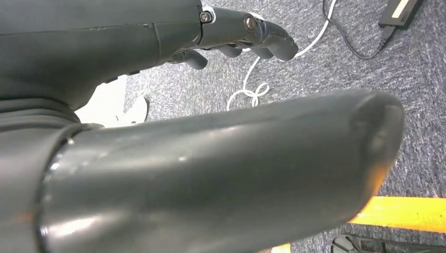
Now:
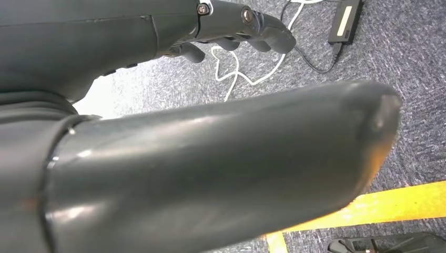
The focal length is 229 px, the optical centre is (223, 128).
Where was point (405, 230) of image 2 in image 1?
[421, 240]
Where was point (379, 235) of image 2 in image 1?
[391, 240]
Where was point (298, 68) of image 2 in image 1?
[336, 50]
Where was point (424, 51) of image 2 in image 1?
out of view
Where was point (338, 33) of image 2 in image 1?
[394, 15]
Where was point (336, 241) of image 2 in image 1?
[343, 236]
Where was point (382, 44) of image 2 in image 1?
[445, 34]
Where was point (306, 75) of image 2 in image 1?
[344, 59]
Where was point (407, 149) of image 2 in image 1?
[444, 158]
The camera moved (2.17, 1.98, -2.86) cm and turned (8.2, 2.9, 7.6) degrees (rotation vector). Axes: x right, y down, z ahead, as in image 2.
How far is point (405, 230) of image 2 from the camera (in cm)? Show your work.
In image 1: (421, 240)
Lens distortion: small
With the camera's turn undone = (421, 240) rotated by (-8.2, -2.9, -7.6) degrees = (431, 249)
Disparity in x = 431 - 405 = 26 px
Pixels from centre = 431 - 223 = 208 px
Depth = (focal length * move right - pixels from centre * move ahead) / disparity = (229 * 2.17 - 208 * (-2.86)) / 26 = (496.93 - (-594.88)) / 26 = 1091.81 / 26 = 42.0 cm
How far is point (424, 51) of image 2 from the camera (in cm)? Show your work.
In image 1: out of view, so can't triangulate
Estimated depth ~ 45.5 cm
